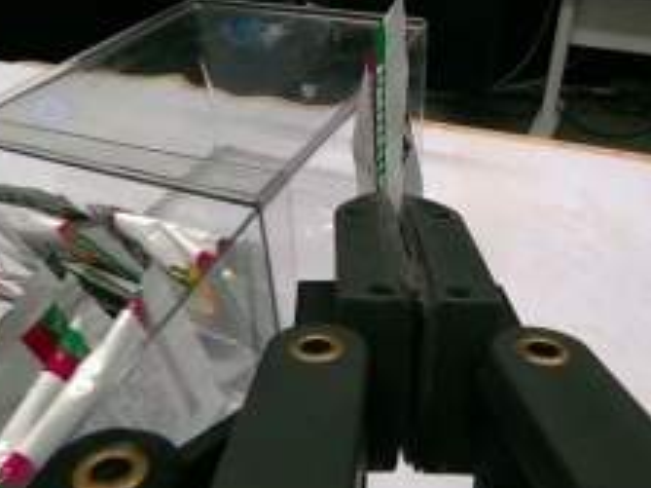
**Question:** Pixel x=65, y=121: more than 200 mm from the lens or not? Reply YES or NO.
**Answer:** YES.

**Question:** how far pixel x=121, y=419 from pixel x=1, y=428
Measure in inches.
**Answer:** 1.1 in.

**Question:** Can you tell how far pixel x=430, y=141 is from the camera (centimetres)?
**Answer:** 46.0 cm.

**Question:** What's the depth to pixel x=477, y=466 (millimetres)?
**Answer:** 81 mm.

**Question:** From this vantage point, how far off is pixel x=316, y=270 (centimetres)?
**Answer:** 26.9 cm.

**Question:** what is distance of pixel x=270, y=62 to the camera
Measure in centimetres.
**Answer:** 39.7 cm.

